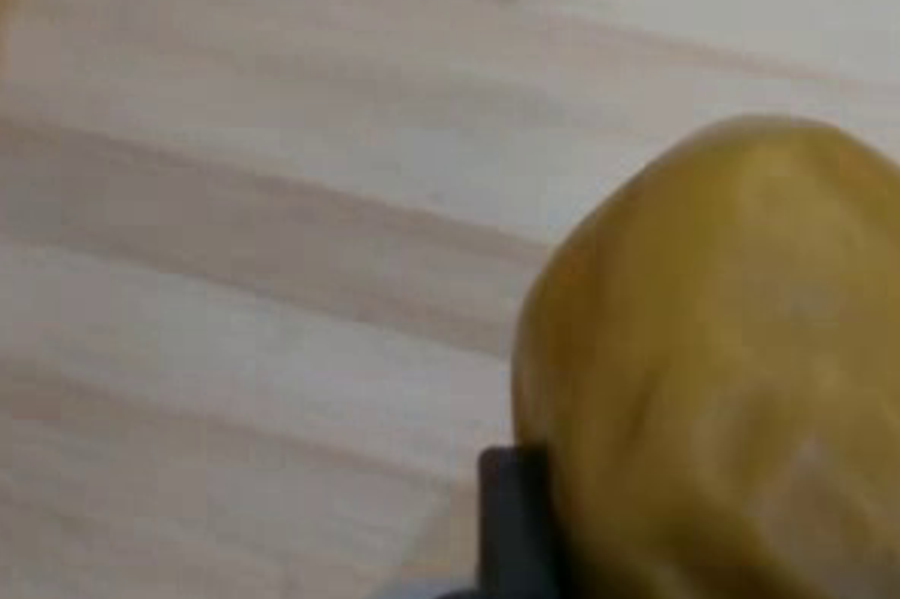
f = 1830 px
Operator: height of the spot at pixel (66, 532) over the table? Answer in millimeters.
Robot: 0 mm
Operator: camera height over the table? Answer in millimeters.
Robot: 301 mm
